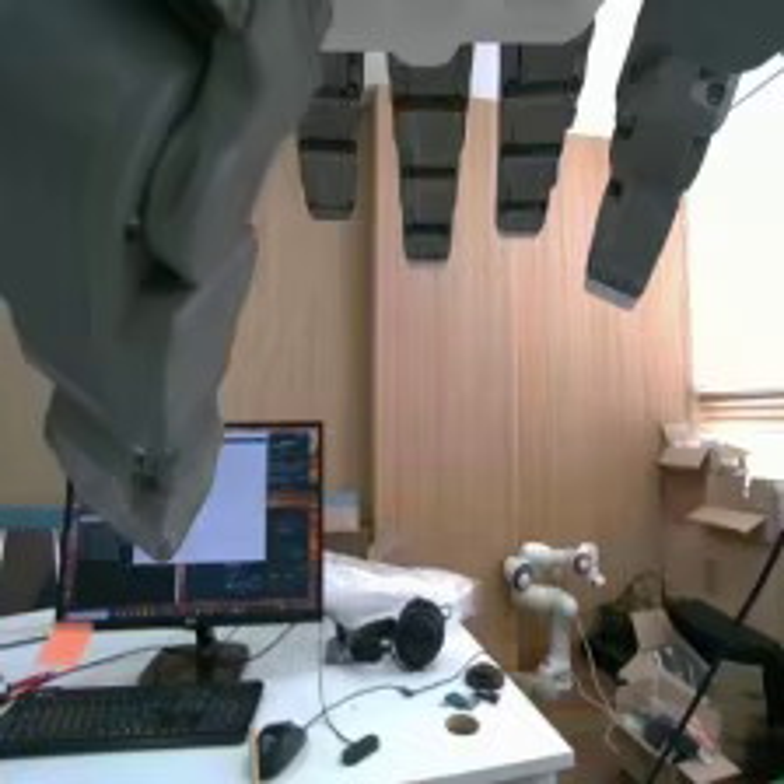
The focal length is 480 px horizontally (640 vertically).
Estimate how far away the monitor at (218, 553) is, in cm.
98.6
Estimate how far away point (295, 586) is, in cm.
101.4
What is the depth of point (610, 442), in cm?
303.2
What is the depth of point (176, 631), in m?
1.169
